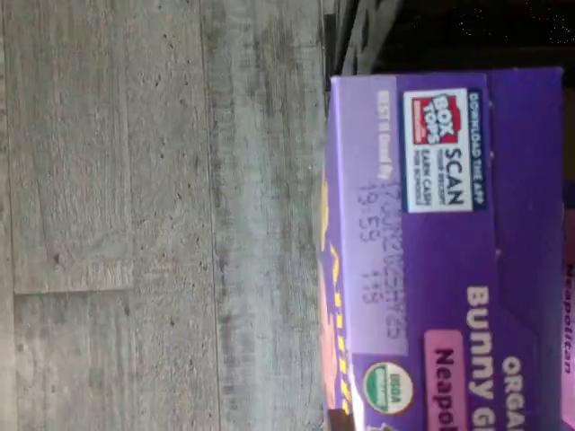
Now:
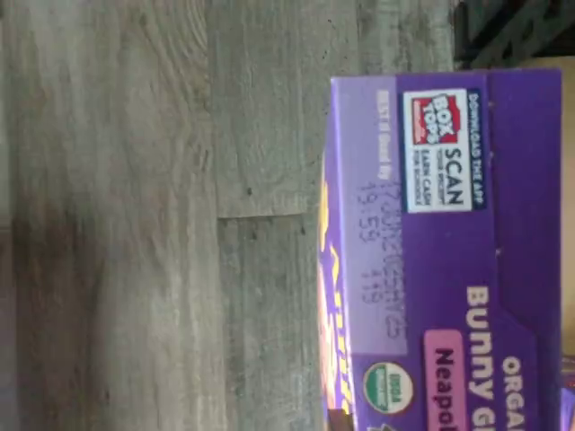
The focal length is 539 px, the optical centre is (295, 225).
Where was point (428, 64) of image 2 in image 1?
[292, 93]
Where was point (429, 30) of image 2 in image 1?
[293, 49]
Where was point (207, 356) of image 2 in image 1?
out of view
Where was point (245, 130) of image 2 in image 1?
[52, 177]
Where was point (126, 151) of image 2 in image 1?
out of view
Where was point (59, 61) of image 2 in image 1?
out of view
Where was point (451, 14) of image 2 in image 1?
[321, 30]
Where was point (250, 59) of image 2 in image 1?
[60, 84]
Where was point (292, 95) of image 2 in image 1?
[115, 132]
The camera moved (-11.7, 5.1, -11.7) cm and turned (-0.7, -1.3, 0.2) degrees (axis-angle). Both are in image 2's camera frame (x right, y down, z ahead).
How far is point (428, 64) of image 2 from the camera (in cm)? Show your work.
Match in image 1: (292, 93)
Lens distortion: small
With the camera's turn undone = (292, 93) rotated by (0.7, 1.3, -0.2) degrees = (304, 86)
Shift in x = 304 − 428 = -124 px
Pixels from centre = 304 − 295 = 9 px
Depth = (focal length × move right − pixels from centre × move ahead) ÷ shift = (539 × (-11.7) − 9 × (-11.7)) ÷ (-124) = (-6306.3 − (-105.3)) ÷ (-124) = -6201 ÷ (-124) = 50.0 cm
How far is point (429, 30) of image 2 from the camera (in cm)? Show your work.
Match in image 1: (293, 49)
Lens distortion: small
With the camera's turn undone = (293, 49) rotated by (0.7, 1.3, -0.2) degrees = (305, 42)
Shift in x = 305 − 429 = -124 px
Pixels from centre = 305 − 295 = 10 px
Depth = (focal length × move right − pixels from centre × move ahead) ÷ shift = (539 × (-11.7) − 10 × (-11.7)) ÷ (-124) = (-6306.3 − (-117)) ÷ (-124) = -6189.3 ÷ (-124) = 49.9 cm
